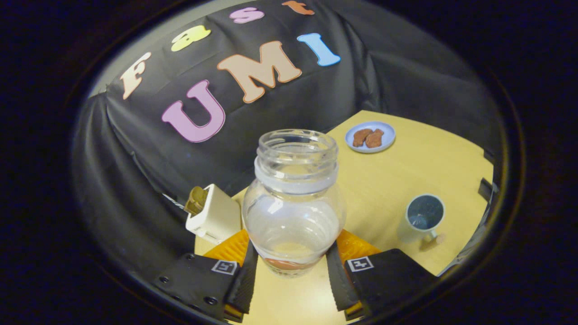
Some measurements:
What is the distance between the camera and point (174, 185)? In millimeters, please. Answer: 605 millimeters.
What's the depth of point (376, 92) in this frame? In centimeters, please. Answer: 74.5 centimeters.
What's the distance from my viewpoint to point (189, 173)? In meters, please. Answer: 0.624 meters.
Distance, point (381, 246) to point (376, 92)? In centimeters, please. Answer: 99.9 centimeters.
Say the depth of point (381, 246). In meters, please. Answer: 0.231 meters.
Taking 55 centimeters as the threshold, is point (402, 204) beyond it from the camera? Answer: No.
